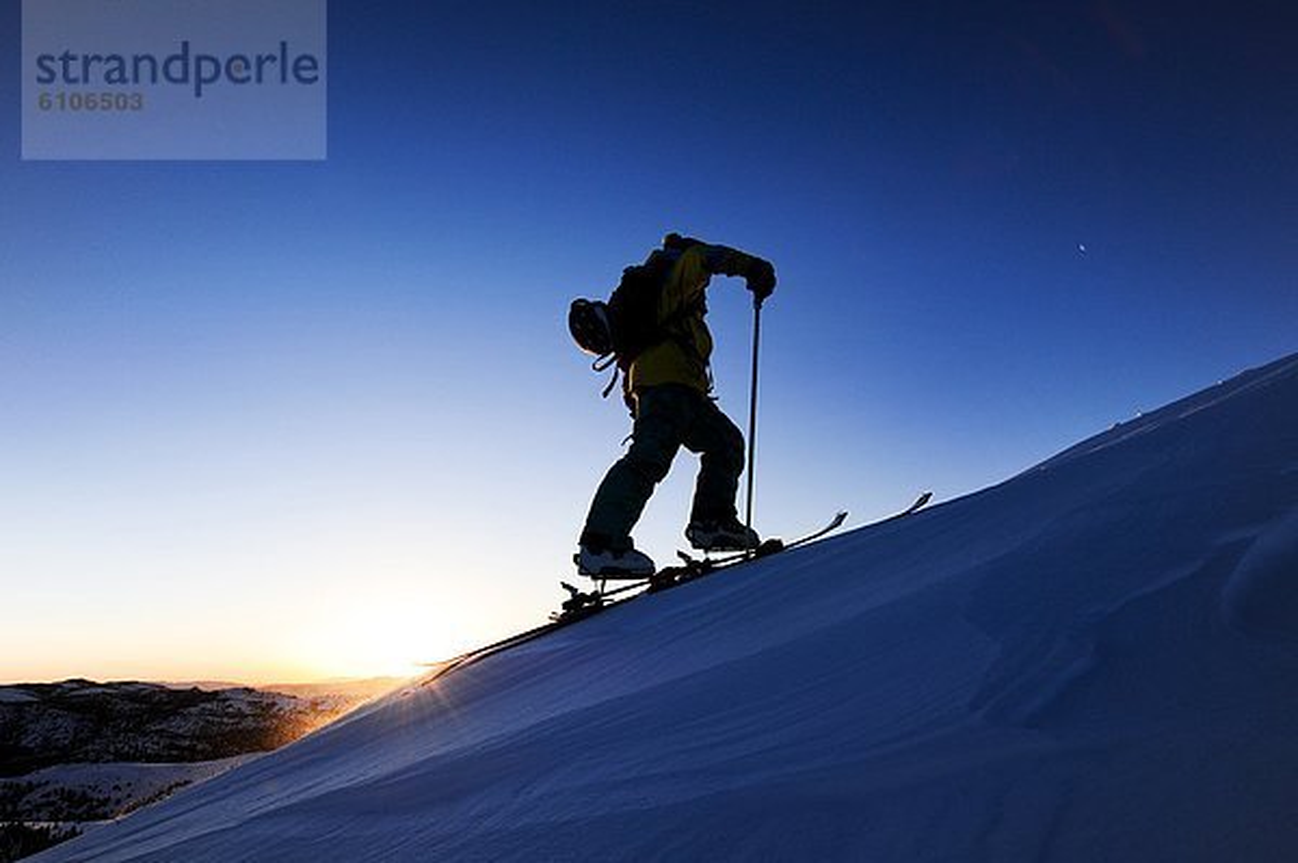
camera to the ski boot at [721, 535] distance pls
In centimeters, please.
444.7 cm.
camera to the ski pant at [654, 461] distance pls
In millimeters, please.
Looks like 4140 mm.
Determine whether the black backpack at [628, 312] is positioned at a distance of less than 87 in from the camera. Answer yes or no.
No.
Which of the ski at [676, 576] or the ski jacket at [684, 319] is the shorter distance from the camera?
That's the ski.
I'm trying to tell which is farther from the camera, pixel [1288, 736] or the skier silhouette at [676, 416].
The skier silhouette at [676, 416], by depth.
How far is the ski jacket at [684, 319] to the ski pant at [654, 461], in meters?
I'd say 0.679 m.
